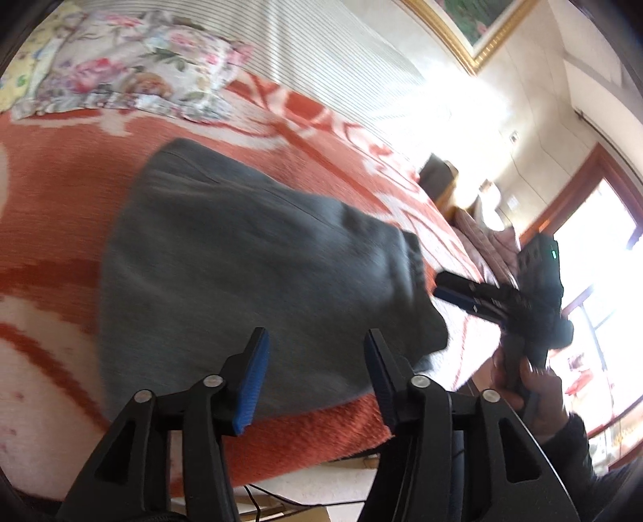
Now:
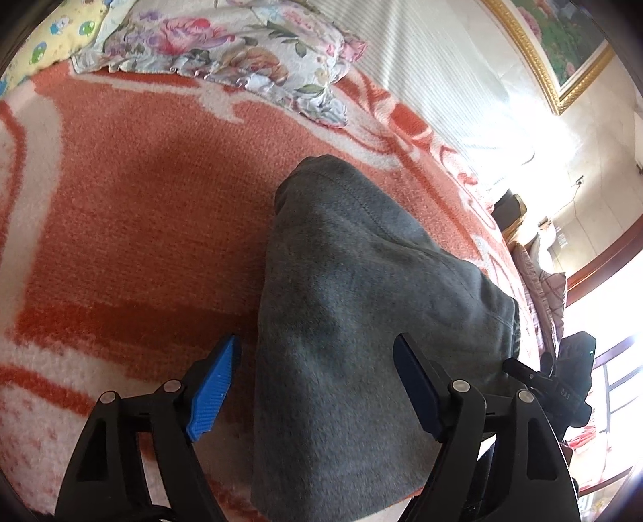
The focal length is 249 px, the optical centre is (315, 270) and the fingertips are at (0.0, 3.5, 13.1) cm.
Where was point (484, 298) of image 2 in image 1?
[346, 224]
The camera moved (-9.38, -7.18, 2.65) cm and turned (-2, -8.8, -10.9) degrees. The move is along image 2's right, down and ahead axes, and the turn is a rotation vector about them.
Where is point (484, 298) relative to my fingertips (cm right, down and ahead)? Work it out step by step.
In image 1: (346, 224)
Lens distortion: too large to triangulate
Depth by eye: about 20.5 cm
Right of the camera: about 16.7 cm
Down from the camera: about 2.8 cm
From the fingertips = (right, down, depth) - fingertips = (16.7, 2.8, 20.5) - (0.0, 3.5, 13.1) = (16.7, -0.7, 7.4) cm
Would the fingertips close on that exact spot? no
